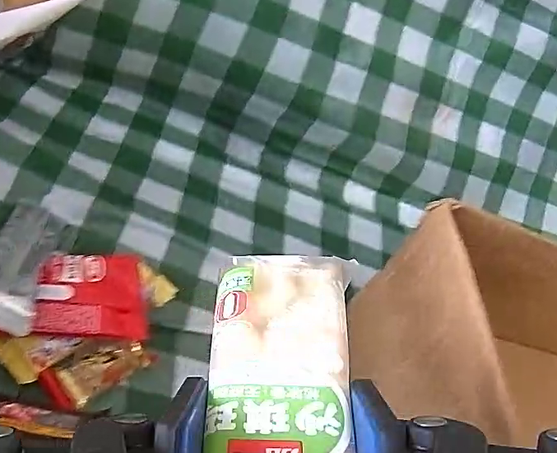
Operator: Find a red pack and give the pixel.
Robot: <89, 305>
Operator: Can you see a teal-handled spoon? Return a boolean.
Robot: False
Operator: Where in the image can you see a green label?
Robot: <280, 423>
Operator: Tell me the distance between the camera and the open cardboard box at <545, 346>.
Robot: 498 millimetres.
Operator: Compute the depth of the surface at <422, 205> in camera coordinates.
Robot: 624 millimetres.
